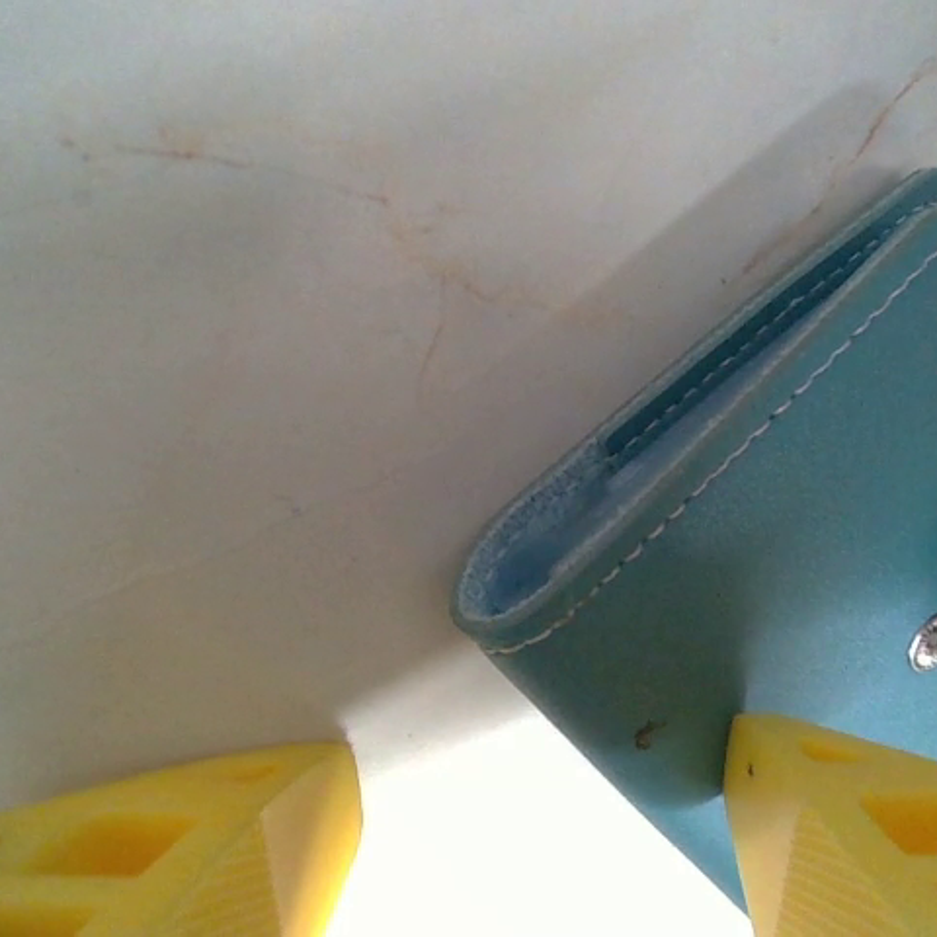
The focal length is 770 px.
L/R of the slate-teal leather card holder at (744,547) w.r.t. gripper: right
